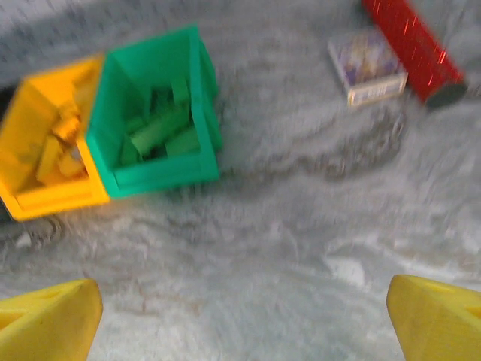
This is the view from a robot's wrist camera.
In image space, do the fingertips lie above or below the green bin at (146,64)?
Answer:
below
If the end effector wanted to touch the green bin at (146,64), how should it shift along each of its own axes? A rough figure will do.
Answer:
left: 12 centimetres, up: 5 centimetres, forward: 32 centimetres
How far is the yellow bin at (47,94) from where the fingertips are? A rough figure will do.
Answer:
42 centimetres
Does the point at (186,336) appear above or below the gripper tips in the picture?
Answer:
below
